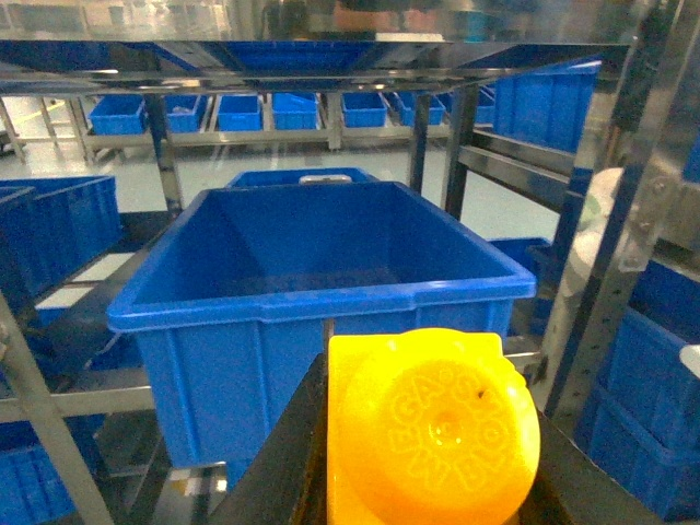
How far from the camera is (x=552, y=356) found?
61.0 centimetres

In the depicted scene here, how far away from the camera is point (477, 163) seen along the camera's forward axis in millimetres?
980

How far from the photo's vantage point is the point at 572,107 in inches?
33.11

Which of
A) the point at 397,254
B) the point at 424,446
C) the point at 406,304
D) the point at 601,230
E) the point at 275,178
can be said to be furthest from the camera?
the point at 275,178

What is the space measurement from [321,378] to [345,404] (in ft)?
0.043

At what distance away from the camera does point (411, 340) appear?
2.75 inches

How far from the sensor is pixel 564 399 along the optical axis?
0.586 metres

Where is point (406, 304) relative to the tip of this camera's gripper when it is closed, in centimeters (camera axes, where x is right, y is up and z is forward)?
(2.8, -0.2, 24.8)

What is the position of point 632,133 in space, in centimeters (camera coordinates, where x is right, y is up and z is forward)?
(28.5, 14.6, 45.6)

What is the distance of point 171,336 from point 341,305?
13.0 cm

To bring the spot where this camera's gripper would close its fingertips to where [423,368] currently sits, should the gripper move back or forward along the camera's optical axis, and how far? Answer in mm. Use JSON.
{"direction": "back", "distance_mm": 35}

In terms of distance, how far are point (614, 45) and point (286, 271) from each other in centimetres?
60.7

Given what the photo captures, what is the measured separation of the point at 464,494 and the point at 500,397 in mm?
15

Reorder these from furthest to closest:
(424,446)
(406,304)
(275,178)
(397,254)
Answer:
(275,178)
(397,254)
(406,304)
(424,446)

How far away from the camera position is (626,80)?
1.441ft

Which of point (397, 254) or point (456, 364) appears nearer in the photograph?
point (456, 364)

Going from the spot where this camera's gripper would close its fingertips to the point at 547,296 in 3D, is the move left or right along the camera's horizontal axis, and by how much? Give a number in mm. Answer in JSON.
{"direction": "right", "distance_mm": 261}

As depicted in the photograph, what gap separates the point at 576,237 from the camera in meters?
0.562

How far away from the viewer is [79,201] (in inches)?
35.72

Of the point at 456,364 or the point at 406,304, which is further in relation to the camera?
the point at 406,304

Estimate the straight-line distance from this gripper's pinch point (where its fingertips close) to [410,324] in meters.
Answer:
0.265

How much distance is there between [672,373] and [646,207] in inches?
10.86

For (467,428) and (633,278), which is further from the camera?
(633,278)

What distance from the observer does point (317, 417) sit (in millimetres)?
72

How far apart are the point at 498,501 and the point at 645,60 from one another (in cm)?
50.0

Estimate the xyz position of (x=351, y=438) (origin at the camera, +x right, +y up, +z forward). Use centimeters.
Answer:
(-0.1, -2.4, 6.3)

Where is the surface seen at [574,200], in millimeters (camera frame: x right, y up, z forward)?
(270, 91, 551)
